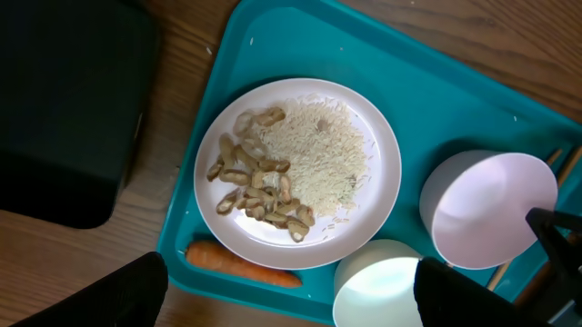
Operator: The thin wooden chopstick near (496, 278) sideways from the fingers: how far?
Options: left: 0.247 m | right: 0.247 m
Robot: right: 0.247 m
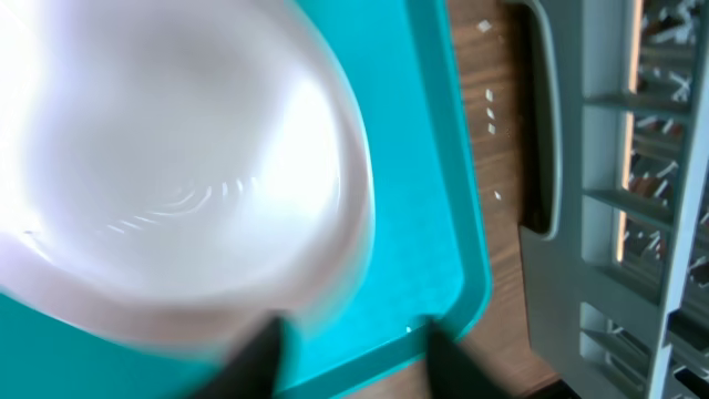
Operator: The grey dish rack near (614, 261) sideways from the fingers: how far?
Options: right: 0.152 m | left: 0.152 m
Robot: right: 0.152 m
